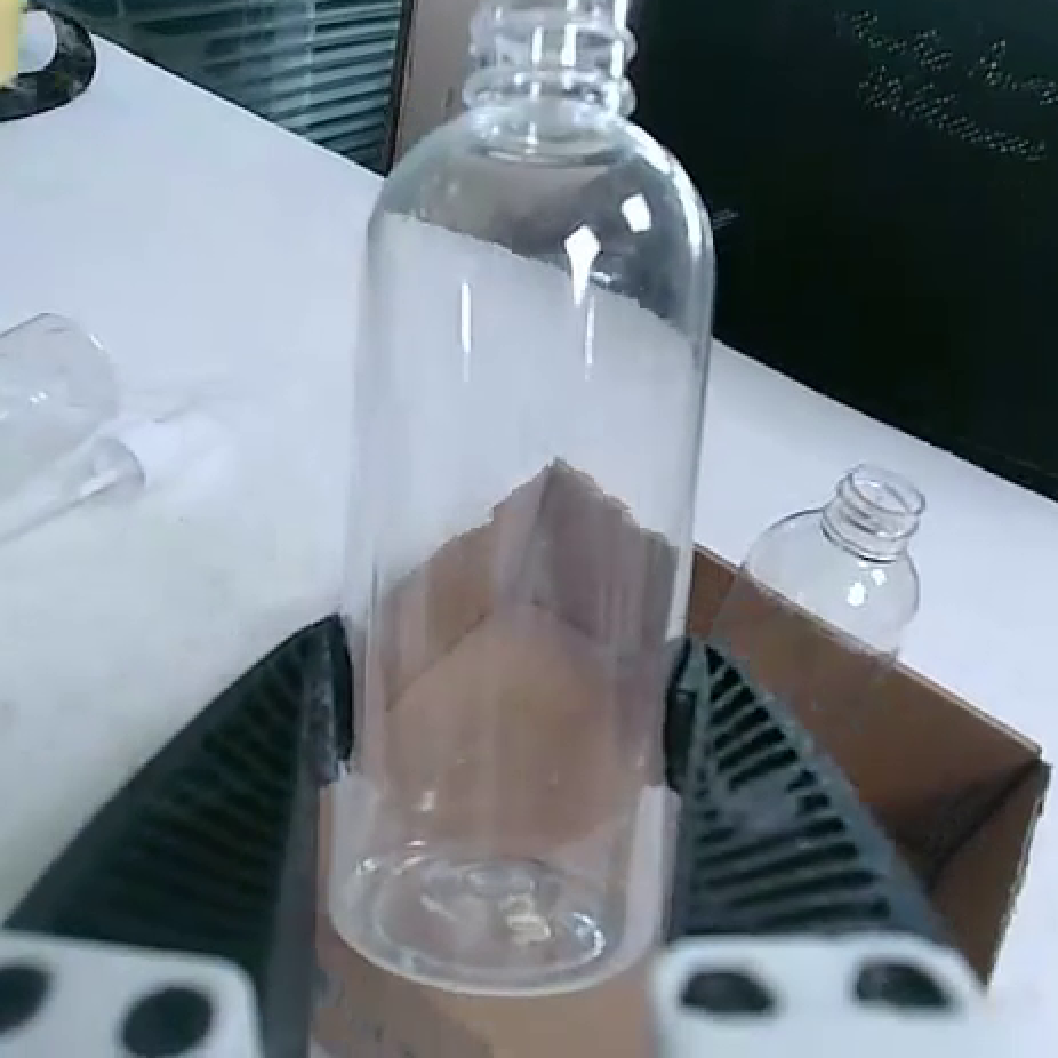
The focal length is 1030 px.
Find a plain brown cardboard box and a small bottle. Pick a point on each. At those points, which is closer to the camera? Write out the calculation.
Plain brown cardboard box: at (947, 778), depth ≈ 28.8 cm
Small bottle: at (821, 606), depth ≈ 23.8 cm
Comparison: 23.8 < 28.8
Answer: small bottle
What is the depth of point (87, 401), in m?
0.375
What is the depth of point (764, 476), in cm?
44.8
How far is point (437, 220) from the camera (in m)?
0.121
